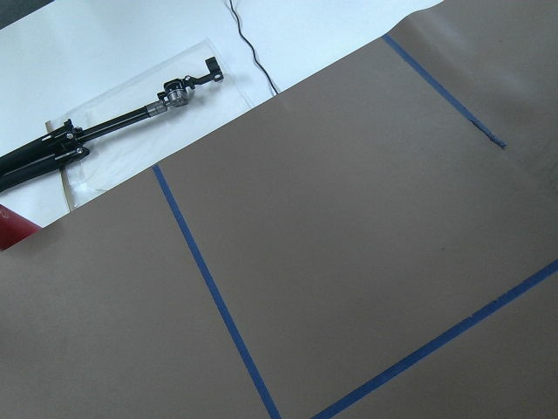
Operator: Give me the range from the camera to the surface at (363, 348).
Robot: Approximately 0.447 meters.
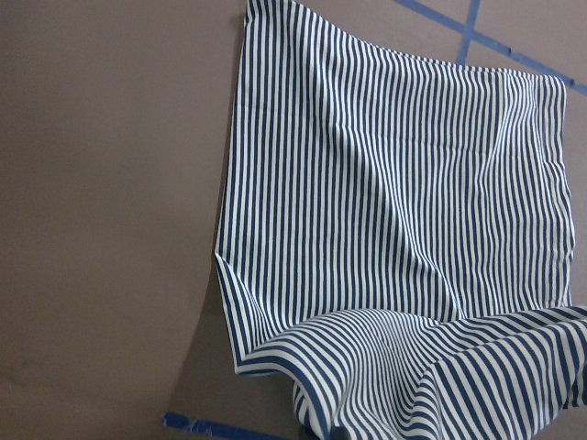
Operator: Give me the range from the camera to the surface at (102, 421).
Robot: Approximately 0.309 meters.
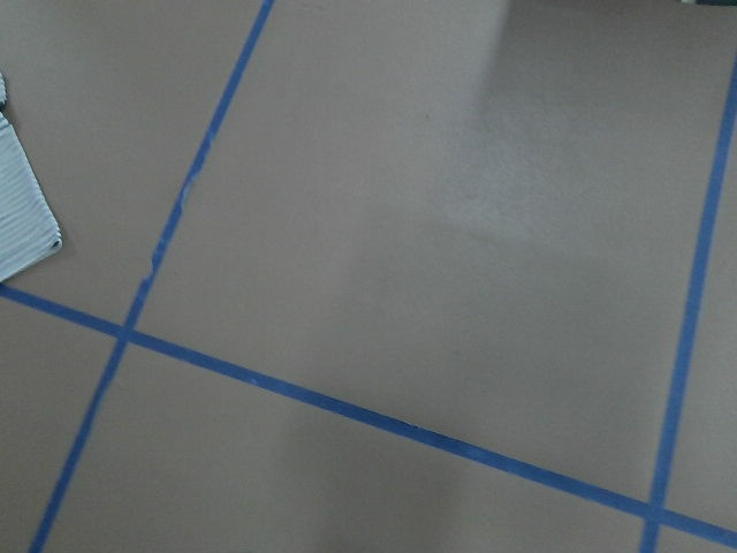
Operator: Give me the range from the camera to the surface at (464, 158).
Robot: Approximately 0.428 meters.
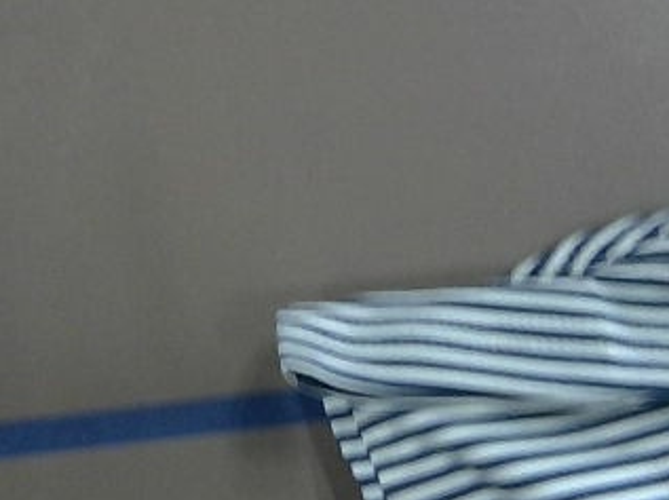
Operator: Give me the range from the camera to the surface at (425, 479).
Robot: Approximately 0.259 meters.
